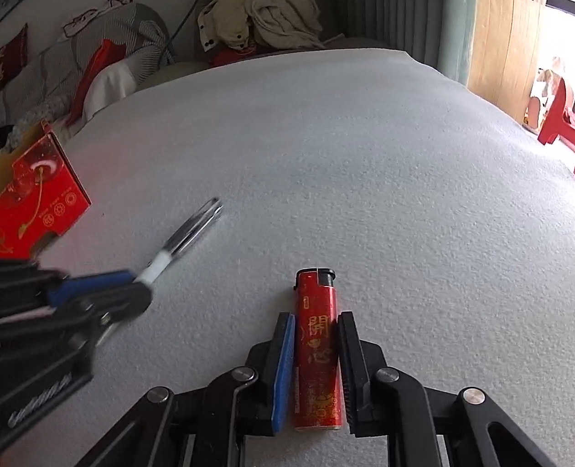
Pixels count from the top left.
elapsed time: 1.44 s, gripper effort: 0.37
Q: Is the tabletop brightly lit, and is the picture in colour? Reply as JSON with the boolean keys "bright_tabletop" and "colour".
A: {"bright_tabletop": true, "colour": true}
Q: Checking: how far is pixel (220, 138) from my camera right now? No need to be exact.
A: Approx. 282 millimetres.
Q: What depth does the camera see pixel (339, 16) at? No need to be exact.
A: Approx. 1161 millimetres.
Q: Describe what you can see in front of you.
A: A pale grey table stretches away from the camera, with a slim, shiny red object with a black end held or framed between two black gripper fingers. Another black gripper reaches in from the left beside a thin silvery-white object, and a red printed box sits at the table's left edge. Fabric and other household items are piled up in the background.
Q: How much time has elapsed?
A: The elapsed time is 1.44 s.
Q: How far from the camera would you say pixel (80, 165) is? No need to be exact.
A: Approx. 325 millimetres.
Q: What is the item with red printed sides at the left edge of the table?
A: A red cardboard box
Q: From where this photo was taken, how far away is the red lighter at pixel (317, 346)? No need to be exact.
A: Approx. 108 millimetres.
